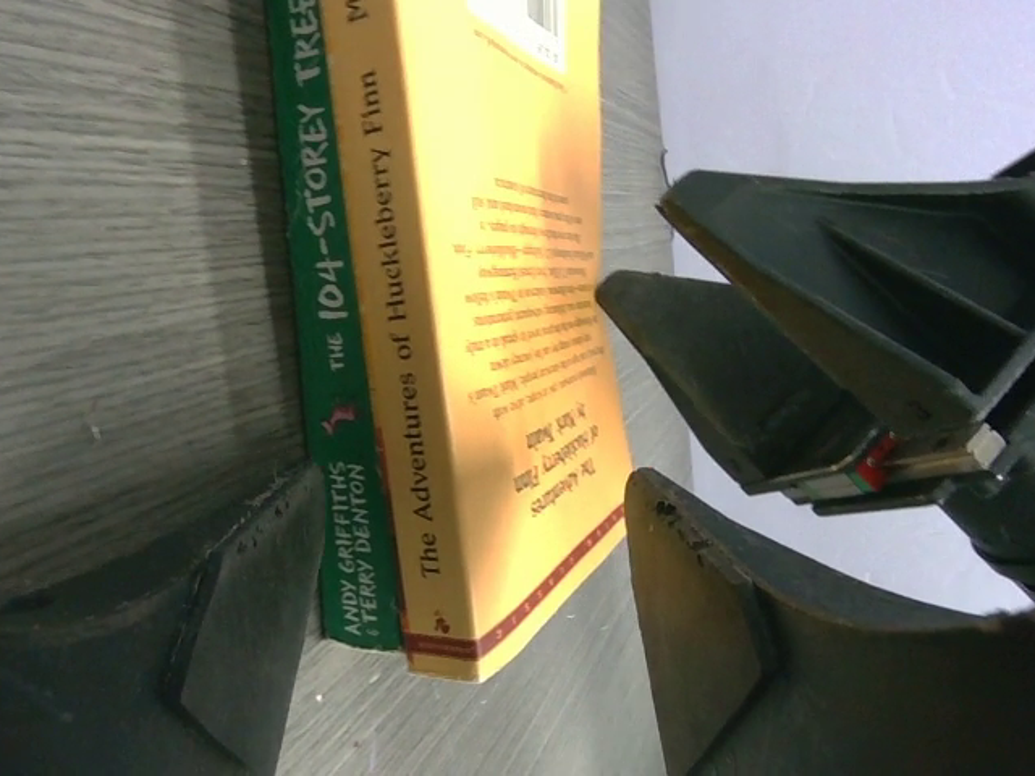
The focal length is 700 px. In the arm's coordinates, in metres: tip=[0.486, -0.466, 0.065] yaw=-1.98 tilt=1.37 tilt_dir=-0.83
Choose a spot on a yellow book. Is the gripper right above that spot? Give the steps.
Yellow book: at (463, 80)
Going straight down, the gripper lands at: (468, 476)
Gap right in the image ~ -0.022 m
Gap up in the image ~ 0.079 m
Image right, in the arm's axes = (cos(yaw), sin(yaw)) = (cos(-1.98), sin(-1.98)) = (-0.398, -0.917)
Image up, in the arm's axes = (-sin(yaw), cos(yaw)) = (0.917, -0.398)
Move = gap right * image right + gap up * image up = -0.022 * (-0.398, -0.917) + 0.079 * (0.917, -0.398) = (0.081, -0.011) m
Goal = tip + move = (0.486, -0.466) + (0.081, -0.011) = (0.567, -0.477) m
Length of the move = sqrt(0.081**2 + (-0.011)**2) = 0.082 m
Lined up (within 0.02 m)? 0.082 >= 0.02, so no
